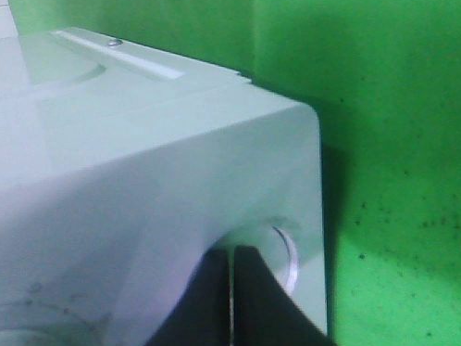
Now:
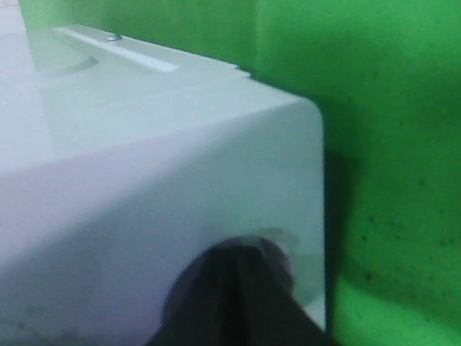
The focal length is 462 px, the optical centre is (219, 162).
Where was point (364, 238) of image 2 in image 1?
[357, 223]
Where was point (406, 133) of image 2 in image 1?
[393, 129]
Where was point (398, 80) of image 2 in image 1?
[385, 82]
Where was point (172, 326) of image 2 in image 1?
on the gripper
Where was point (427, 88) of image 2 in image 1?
[410, 90]
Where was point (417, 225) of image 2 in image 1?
[403, 210]
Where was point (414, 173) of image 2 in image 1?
[400, 165]
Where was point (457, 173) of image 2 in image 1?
[437, 164]
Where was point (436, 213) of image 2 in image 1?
[420, 199]
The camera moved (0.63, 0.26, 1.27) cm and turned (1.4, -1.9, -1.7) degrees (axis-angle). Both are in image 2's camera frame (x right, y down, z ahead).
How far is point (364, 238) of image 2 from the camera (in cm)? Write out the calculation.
Match in image 1: (357, 223)
Lens distortion: small
Without the rotation = (357, 223) rotated by (-1.4, 1.9, 1.7) degrees = (372, 240)
Parallax in x = 372 - 364 = 8 px, too small to triangulate
Depth by eye ~ 12.1 cm
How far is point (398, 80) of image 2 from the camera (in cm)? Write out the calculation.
Match in image 1: (385, 82)
Lens distortion: small
Without the rotation = (385, 82) rotated by (-1.4, 1.9, 1.7) degrees = (404, 98)
Parallax in y = 98 - 80 = 18 px
Pixels from centre = 98 - 162 = -64 px
Depth = (focal length * move down - pixels from centre * move ahead) / parallax = (462 * 0.26 - (-64) * 1.27) / 18 = (120.12 - (-81.28)) / 18 = 201.4 / 18 = 11.2 cm
